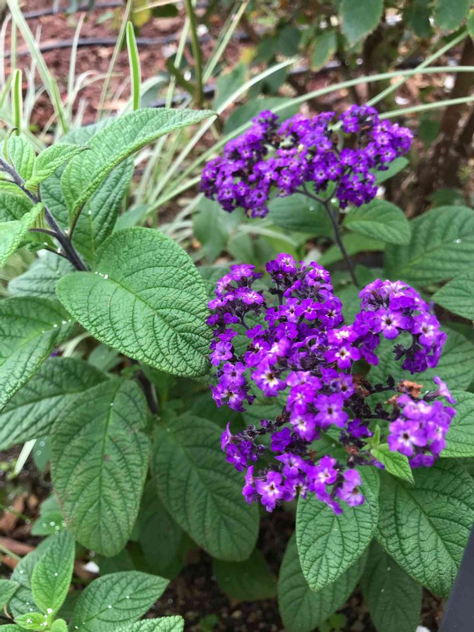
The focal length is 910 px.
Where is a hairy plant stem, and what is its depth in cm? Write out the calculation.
Pixel: (335, 230)
Endpoints: (304, 186), (358, 285)
Apparent size = √((358 - 304)² + (285 - 186)²) = 113 px
True size ≈ 5.1 cm
Depth = focal length × true size / apparent size = 910 × 5.1 / 113 = 41.1 cm
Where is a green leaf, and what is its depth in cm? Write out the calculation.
Pixel: (102, 463)
Endpoints: (95, 550), (105, 382)
Apparent size = √((105 - 95)² + (550 - 382)²) = 168 px
True size ≈ 6.8 cm
Depth = focal length × true size / apparent size = 910 × 6.8 / 168 = 36.8 cm
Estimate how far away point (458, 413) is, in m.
0.335
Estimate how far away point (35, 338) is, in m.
0.349
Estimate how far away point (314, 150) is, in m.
0.392
